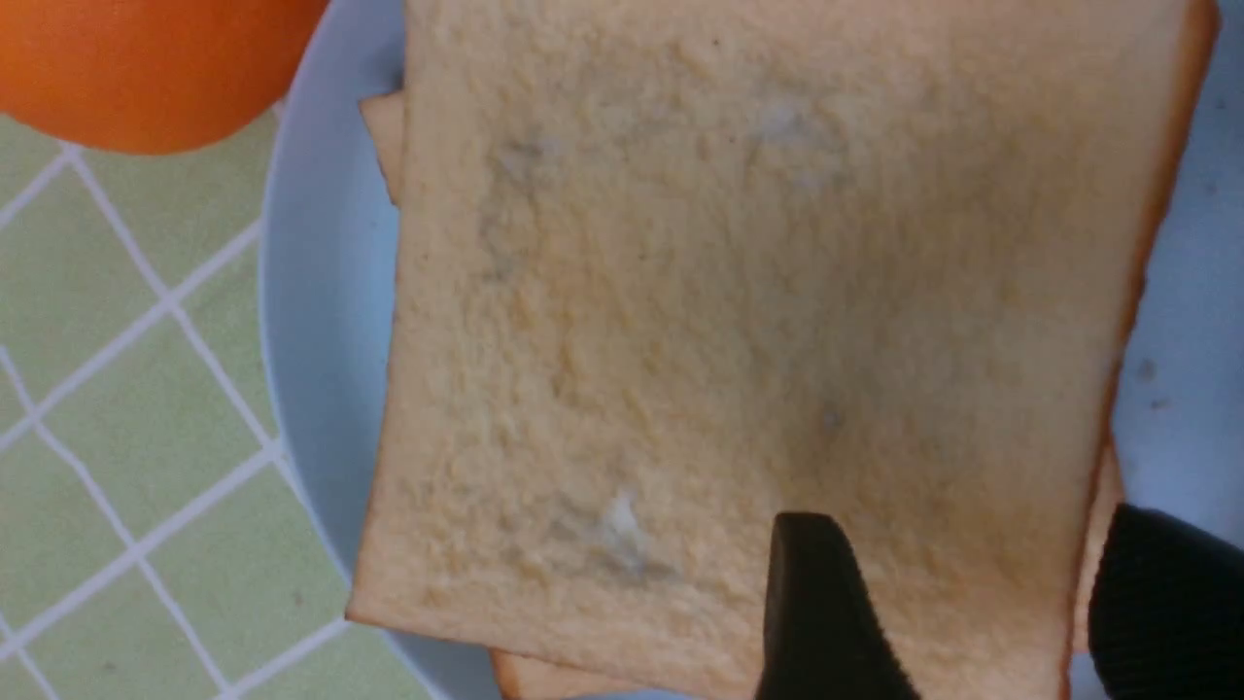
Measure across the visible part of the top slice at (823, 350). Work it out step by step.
Real size: about 10.9 cm
Edges: (392, 350), (1122, 350)
Size in the image = 1122 - 392 = 730 px
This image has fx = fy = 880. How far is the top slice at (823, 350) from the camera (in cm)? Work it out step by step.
Depth = focal length * real size / size in the image = 880 * 10.9 / 730 = 13.1 cm
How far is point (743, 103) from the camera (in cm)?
12.9
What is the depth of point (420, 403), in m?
0.144
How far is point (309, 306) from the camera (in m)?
0.169
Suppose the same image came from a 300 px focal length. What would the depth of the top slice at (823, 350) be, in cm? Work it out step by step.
Depth = focal length * real size / size in the image = 300 * 10.9 / 730 = 4.5 cm
